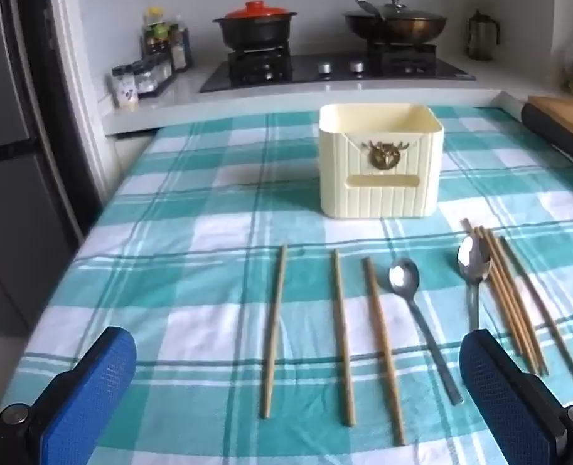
Which one is closer to the lens, point (279,307) or point (306,370), in this image?
Point (306,370).
Do you have the spoon in sight? (Y/N)
Y.
Give the 3D distance separating point (108,360) and point (187,238).
0.437 m.
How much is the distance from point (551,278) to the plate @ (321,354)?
I don't see a plate.
